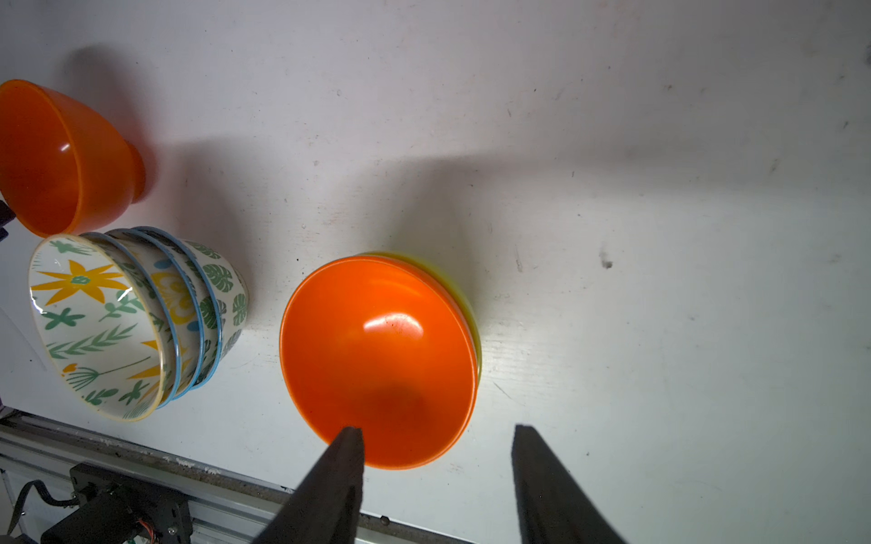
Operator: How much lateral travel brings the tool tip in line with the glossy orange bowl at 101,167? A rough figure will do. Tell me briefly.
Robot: 0.26 metres to the left, more or less.
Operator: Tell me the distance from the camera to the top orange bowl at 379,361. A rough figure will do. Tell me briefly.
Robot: 0.21 metres, roughly.
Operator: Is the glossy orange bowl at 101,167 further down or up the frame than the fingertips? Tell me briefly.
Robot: The glossy orange bowl at 101,167 is further up in the frame.
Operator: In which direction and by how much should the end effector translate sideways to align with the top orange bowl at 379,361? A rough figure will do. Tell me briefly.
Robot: 0.04 metres to the left, more or less.
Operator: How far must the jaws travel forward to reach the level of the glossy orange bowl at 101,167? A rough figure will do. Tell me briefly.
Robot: That'd be 0.18 metres.
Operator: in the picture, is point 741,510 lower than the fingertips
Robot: Yes.
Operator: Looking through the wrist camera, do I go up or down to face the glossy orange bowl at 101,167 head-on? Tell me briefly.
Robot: Go up.
